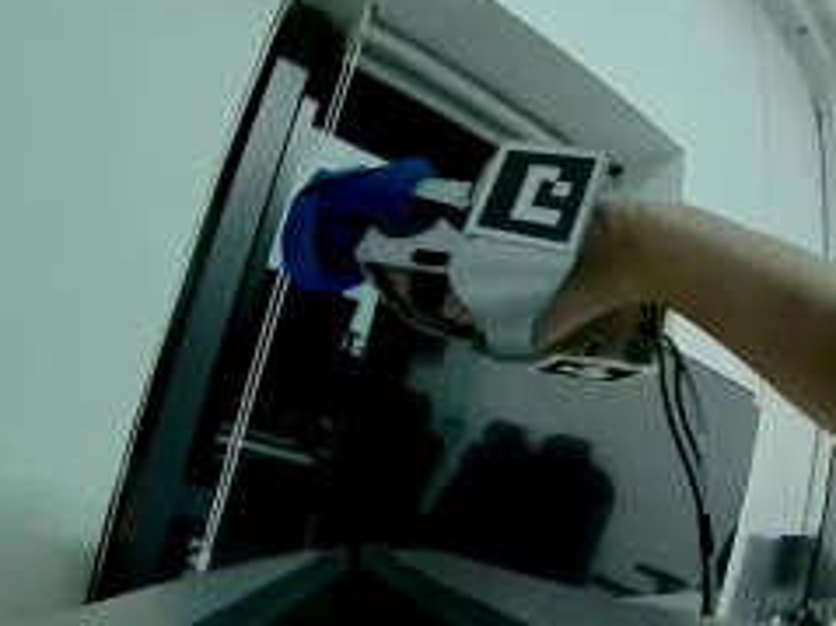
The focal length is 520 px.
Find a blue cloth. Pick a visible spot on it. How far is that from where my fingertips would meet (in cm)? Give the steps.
Where the fingertips would meet: pixel (391, 543), depth ~ 11.0 cm
Blue cloth: pixel (348, 204), depth ~ 32.2 cm
Ahead = object depth - fingertip depth = 32.2 - 11.0 = 21.2 cm
Right of the fingertips ~ -1.3 cm
Down from the fingertips ~ -11.3 cm
Straight-line distance = sqrt(ahead**2 + right**2 + down**2) = sqrt(21.2**2 + (-1.3)**2 + (-11.3)**2) = 24.1 cm
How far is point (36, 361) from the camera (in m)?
0.59
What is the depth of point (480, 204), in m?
0.23
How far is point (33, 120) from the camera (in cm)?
60.8
